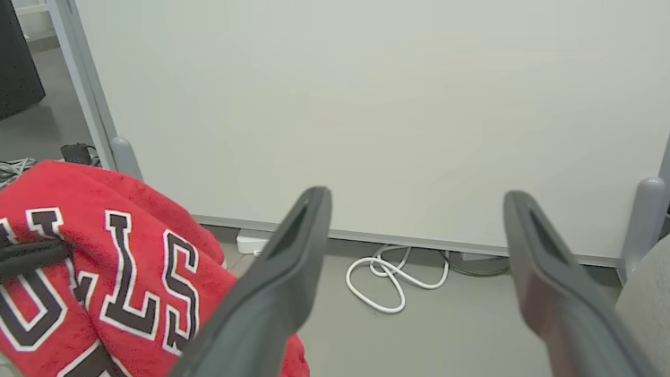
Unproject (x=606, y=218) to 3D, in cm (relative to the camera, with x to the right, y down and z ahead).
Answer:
(44.4, 5.0, 65.6)

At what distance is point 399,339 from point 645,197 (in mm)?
456

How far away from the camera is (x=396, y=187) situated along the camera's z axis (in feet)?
2.524

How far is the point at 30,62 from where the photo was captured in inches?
83.35

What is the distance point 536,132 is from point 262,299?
647 millimetres

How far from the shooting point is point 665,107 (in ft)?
1.786

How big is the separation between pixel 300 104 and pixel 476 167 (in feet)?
1.021

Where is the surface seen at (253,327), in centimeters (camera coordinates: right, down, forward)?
(-1.3, 2.2, 7.4)

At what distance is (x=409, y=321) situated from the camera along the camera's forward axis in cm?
73.8

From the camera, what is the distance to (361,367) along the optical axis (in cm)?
67.8

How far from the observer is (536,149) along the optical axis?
0.644 m

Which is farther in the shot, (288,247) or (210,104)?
(210,104)

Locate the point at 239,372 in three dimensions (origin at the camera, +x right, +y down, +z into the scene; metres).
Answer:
(-0.014, 0.027, 0.068)

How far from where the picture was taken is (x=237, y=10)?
2.337ft

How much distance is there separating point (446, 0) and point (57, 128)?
173.4cm

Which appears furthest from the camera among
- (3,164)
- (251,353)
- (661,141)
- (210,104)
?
(3,164)

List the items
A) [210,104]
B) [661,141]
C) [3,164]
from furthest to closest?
[3,164]
[210,104]
[661,141]

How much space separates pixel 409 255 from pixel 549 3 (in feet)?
1.766

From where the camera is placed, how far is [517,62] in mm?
593

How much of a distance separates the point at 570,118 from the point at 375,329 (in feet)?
1.516

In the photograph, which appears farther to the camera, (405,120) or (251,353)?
(405,120)

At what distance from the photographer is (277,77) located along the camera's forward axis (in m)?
0.745

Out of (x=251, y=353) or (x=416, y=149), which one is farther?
(x=416, y=149)
